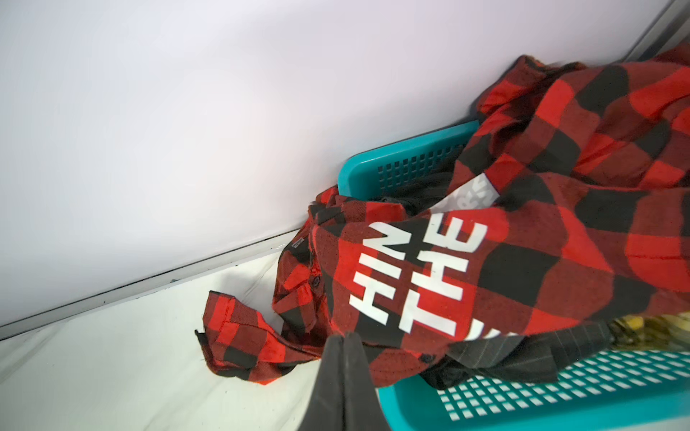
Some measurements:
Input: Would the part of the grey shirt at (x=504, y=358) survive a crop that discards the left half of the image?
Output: yes
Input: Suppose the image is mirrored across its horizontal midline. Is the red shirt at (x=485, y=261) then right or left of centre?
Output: right
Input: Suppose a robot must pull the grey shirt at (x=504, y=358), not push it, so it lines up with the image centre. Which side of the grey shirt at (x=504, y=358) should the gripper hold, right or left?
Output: left
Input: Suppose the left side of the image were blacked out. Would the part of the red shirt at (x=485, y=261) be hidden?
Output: no
